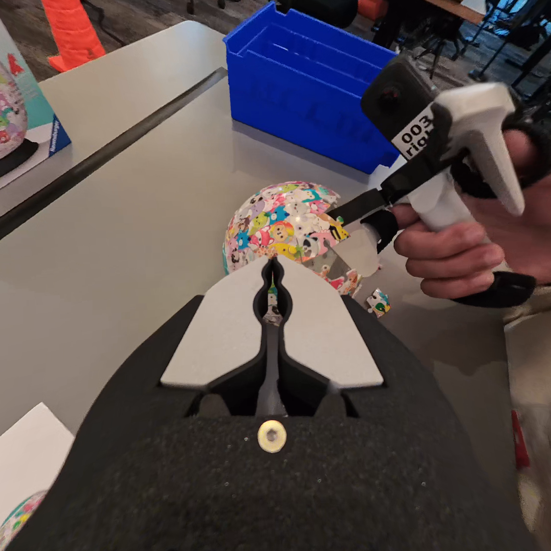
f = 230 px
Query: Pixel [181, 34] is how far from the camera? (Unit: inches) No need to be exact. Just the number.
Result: 20
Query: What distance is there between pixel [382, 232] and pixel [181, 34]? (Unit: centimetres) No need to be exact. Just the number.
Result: 64
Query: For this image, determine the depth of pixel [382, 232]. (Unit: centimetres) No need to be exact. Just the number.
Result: 19
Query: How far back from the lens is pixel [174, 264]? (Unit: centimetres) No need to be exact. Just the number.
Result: 26
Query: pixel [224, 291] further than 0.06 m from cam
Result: Yes
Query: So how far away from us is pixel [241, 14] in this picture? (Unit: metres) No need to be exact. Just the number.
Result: 2.19
